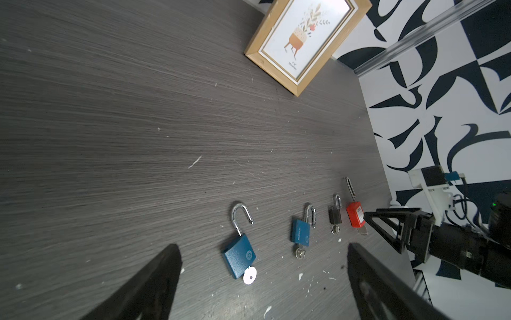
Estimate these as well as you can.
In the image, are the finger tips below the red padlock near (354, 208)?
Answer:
Yep.
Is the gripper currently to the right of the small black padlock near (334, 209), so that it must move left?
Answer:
nope
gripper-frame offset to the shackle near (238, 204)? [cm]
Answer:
The hand-frame displacement from the fingertips to the shackle near (238, 204) is 3.0 cm left, 8.7 cm down and 13.5 cm forward.
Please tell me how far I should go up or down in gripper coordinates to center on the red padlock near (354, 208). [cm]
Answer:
The up/down move of the end effector in its own frame that lines it up with the red padlock near (354, 208) is 20.9 cm down.
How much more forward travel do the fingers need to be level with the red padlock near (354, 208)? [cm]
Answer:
Around 25.8 cm forward.
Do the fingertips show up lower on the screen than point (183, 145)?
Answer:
Yep.
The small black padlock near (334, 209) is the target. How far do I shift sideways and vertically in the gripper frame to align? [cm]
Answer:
The gripper should go 16.0 cm right and 18.6 cm down.
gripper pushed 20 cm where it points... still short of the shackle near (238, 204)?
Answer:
nope
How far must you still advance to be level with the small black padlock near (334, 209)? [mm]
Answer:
About 230 mm, forward only.
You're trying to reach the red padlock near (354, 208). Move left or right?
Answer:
I'd say right.
